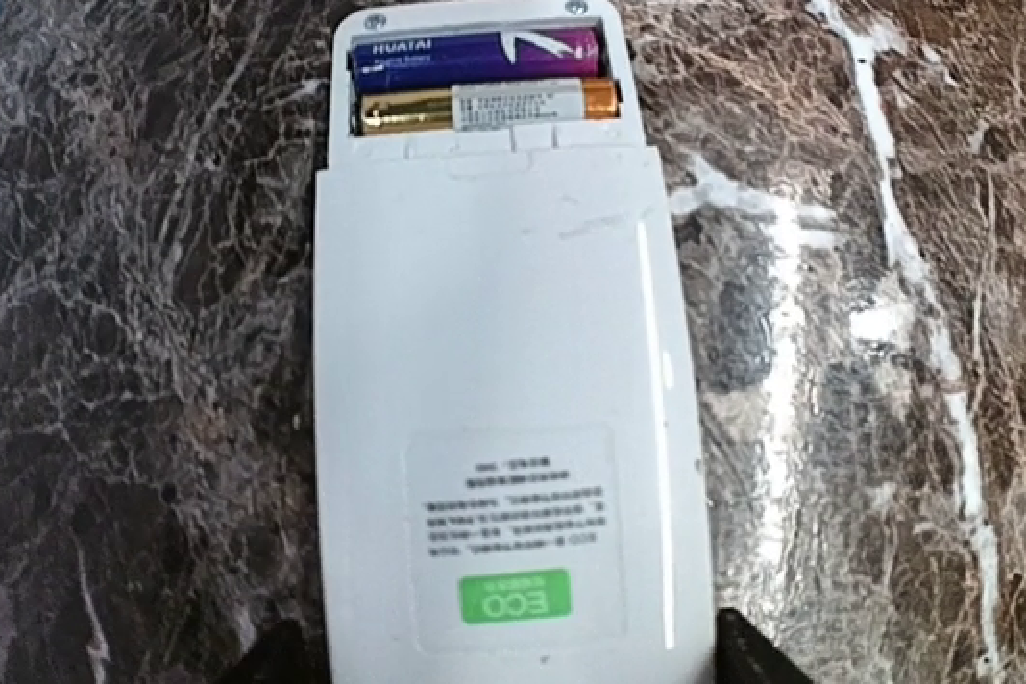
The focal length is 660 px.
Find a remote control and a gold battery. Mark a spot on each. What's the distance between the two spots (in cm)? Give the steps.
Remote control: at (500, 414), depth: about 8.9 cm
Gold battery: at (481, 106), depth: about 10.4 cm
Gap across the image: about 4.7 cm
Depth gap = 10.4 - 8.9 = 1.5 cm
Straight-line distance = sqrt(gap across the image^2 + depth gap^2) = sqrt(4.7^2 + 1.5^2) = 4.9 cm
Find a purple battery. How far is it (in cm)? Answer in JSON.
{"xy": [473, 54], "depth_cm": 10.8}
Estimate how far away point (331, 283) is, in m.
0.096
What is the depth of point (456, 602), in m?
0.083
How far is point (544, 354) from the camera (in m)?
0.092
